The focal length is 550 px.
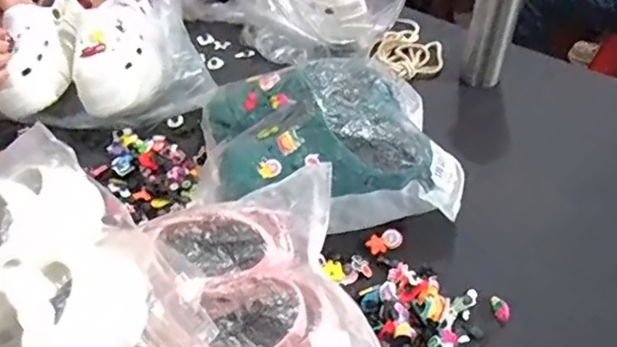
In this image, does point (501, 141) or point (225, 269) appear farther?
point (501, 141)

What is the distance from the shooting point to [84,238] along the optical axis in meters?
0.534

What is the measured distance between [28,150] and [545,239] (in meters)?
0.786

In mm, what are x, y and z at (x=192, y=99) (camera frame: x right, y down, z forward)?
(-169, -107, 803)

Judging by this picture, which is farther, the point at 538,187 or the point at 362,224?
the point at 538,187

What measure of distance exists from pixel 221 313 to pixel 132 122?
424 mm

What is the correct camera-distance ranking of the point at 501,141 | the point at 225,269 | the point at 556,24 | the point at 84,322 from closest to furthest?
the point at 84,322, the point at 225,269, the point at 501,141, the point at 556,24

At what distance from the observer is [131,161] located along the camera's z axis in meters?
0.733

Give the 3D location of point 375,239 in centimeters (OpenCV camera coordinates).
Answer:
(8.1, 8.0, 66.5)

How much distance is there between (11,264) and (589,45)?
5.832 ft

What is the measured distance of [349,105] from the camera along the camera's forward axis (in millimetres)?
664

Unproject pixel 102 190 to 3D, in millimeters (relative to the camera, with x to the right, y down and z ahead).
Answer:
(-215, 18, 575)

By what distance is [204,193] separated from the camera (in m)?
0.678

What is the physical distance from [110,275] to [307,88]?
1.069 ft

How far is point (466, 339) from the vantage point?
0.571 m

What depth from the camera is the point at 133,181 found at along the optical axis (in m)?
0.731

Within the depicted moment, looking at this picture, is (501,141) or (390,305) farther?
(501,141)

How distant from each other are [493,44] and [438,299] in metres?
0.411

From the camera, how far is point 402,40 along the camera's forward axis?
92.2 centimetres

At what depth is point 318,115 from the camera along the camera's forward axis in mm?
647

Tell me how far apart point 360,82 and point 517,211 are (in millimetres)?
413

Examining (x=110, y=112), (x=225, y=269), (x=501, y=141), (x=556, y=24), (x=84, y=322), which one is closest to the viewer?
(x=84, y=322)

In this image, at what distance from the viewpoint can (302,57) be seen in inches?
34.87
